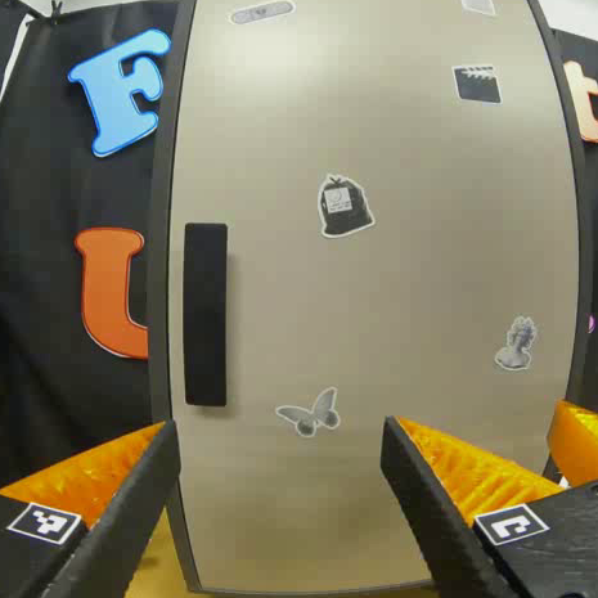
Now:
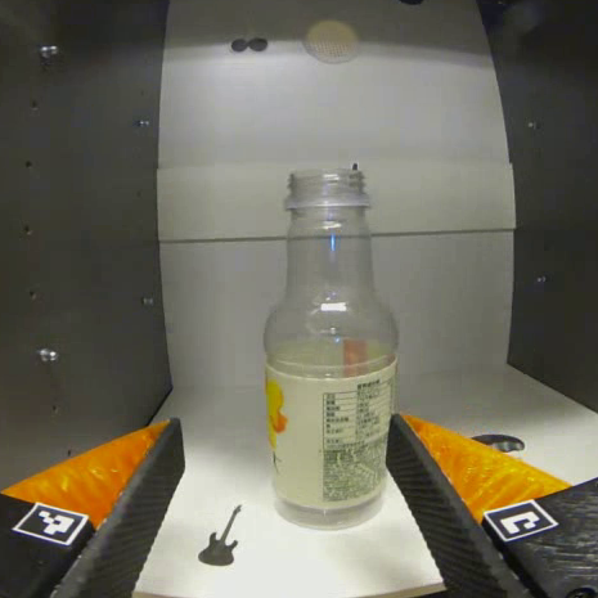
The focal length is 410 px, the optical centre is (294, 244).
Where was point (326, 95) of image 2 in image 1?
hidden
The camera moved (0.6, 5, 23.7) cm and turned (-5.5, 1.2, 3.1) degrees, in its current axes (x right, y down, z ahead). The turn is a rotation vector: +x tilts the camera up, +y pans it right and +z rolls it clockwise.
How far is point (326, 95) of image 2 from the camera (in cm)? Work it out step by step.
Same point in image 1: hidden, so can't triangulate
Depth ~ 36.0 cm
